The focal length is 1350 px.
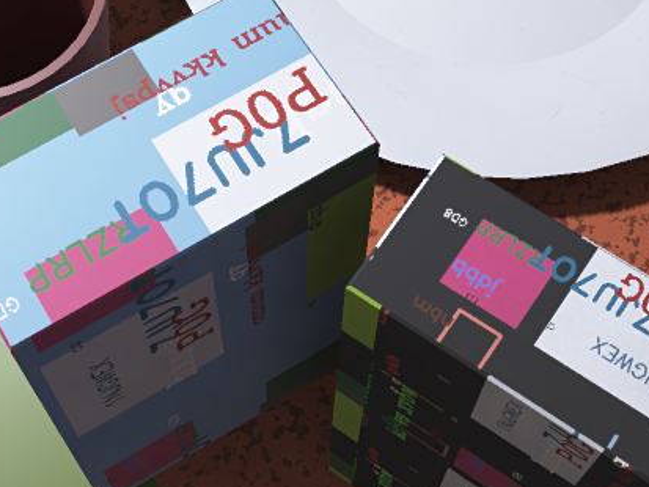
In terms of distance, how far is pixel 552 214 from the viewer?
0.501 m

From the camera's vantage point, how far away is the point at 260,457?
1.518 feet

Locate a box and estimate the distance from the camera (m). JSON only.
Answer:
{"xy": [167, 234], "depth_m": 0.313}

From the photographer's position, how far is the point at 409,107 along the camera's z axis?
0.502 metres

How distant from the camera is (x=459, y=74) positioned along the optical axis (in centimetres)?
51.6
